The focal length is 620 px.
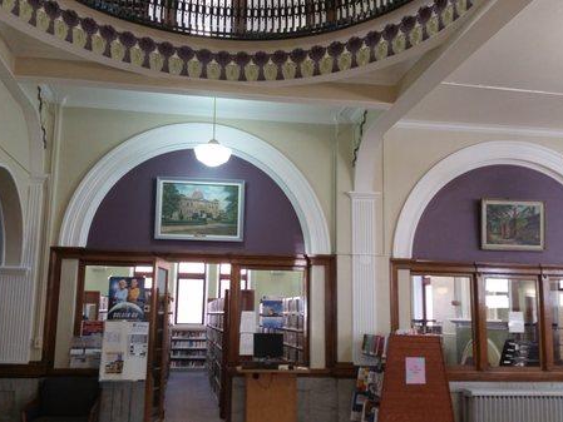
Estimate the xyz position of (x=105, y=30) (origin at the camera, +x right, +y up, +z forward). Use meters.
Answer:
(-1.76, 1.81, 6.14)

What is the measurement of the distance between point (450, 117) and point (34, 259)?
230 inches

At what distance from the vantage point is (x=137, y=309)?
24.9 feet

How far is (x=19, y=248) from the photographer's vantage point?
7.50 m

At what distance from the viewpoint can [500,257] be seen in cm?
886

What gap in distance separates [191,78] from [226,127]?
6.74 ft

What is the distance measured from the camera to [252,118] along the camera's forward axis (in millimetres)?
8601

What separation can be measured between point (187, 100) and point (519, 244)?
5.07m

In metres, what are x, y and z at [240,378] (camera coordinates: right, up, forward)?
(-0.54, -2.19, 8.03)

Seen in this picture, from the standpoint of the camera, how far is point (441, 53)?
18.7 feet

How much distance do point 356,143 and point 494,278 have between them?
2.80 metres

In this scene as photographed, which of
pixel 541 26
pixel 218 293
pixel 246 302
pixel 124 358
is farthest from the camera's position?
pixel 218 293

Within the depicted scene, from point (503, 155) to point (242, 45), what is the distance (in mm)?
4413

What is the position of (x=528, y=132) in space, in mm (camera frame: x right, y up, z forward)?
(3588, 1149, 9079)

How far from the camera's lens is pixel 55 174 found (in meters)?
7.99

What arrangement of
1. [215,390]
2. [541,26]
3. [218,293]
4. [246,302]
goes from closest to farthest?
[541,26]
[246,302]
[215,390]
[218,293]

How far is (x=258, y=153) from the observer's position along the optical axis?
28.0ft

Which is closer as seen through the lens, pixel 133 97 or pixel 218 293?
pixel 133 97

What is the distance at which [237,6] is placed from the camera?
689 centimetres

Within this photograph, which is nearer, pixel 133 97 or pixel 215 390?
pixel 133 97

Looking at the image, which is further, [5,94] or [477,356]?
[477,356]

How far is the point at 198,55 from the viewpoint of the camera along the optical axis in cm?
660

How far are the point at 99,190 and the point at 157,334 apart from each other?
2.05m
